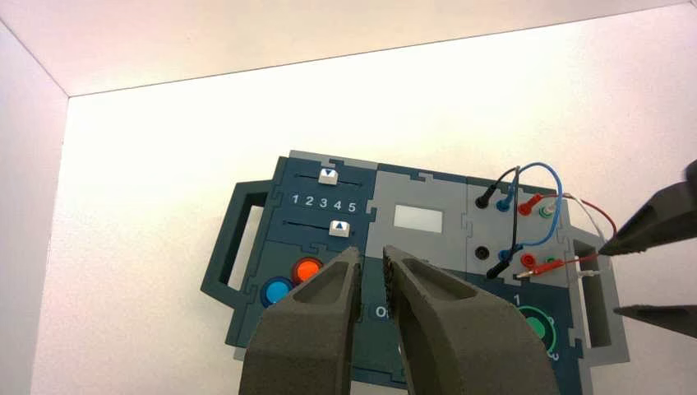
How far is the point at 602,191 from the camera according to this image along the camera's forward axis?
0.48 meters

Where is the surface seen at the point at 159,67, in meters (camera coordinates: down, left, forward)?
(-0.191, 0.270, 0.509)

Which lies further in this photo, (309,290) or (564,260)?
(564,260)

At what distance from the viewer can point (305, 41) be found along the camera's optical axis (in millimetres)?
535

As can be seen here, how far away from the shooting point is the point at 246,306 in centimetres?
32.0

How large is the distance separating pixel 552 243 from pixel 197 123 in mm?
476

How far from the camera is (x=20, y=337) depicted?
1.191 feet

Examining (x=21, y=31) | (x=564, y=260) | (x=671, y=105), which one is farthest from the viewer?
(x=671, y=105)

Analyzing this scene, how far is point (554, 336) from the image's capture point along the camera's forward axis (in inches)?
11.69

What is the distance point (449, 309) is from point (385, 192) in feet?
0.97

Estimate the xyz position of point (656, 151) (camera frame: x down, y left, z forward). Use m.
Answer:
(-0.071, -0.454, 0.517)

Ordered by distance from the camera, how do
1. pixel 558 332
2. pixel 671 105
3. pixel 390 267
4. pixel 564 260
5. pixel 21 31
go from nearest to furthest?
pixel 390 267, pixel 558 332, pixel 564 260, pixel 21 31, pixel 671 105

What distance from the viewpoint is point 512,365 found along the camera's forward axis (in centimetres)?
6.9

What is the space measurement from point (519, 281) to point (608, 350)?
3.57 inches

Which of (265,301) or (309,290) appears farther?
(265,301)

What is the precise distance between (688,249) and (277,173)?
0.52 meters

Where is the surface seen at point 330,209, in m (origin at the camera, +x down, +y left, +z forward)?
(0.010, 0.018, 0.366)

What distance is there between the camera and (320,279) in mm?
103

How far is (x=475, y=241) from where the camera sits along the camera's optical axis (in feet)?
1.17

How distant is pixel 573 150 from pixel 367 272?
38.3 centimetres

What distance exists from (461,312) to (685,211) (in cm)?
20.9

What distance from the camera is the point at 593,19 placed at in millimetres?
645
